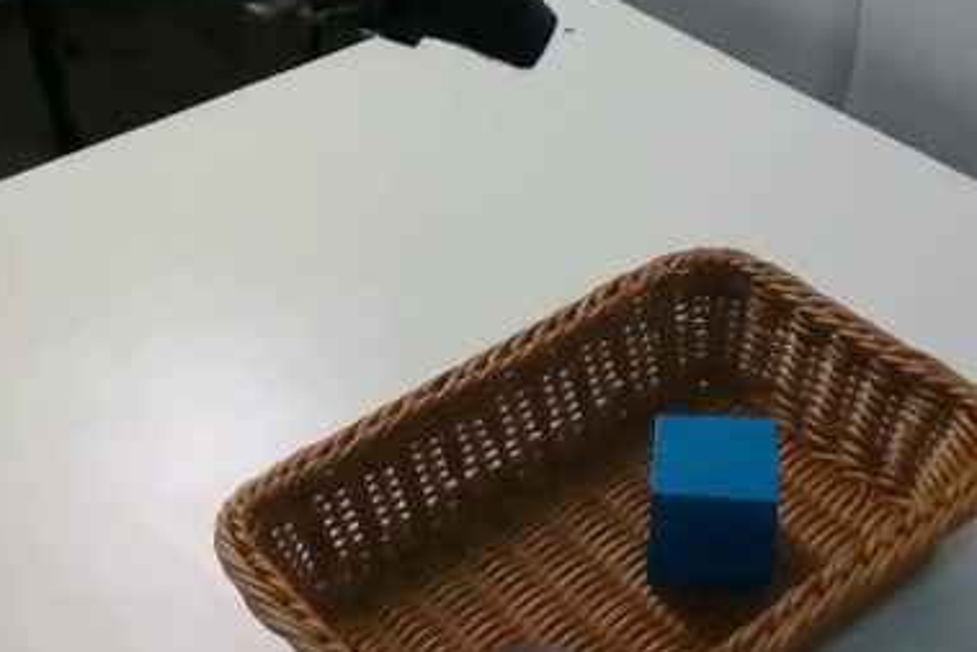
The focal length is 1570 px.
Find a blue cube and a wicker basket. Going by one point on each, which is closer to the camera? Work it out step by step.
Blue cube: at (715, 490), depth ≈ 62.0 cm
Wicker basket: at (467, 527), depth ≈ 68.6 cm
Depths: 62.0 < 68.6
Answer: blue cube
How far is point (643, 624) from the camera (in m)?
0.639
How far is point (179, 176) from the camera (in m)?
0.936
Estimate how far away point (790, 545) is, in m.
0.676
